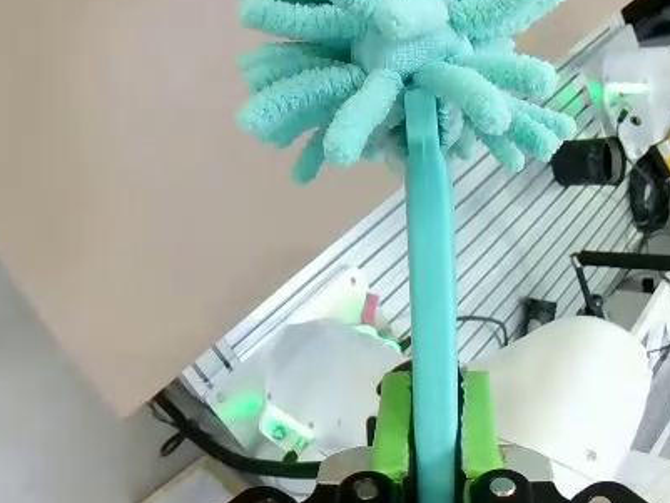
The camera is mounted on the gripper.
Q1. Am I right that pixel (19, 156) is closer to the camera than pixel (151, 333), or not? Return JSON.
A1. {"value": true}

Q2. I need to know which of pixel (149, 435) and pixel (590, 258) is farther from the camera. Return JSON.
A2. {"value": "pixel (149, 435)"}

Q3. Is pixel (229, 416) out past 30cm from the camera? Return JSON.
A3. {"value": true}

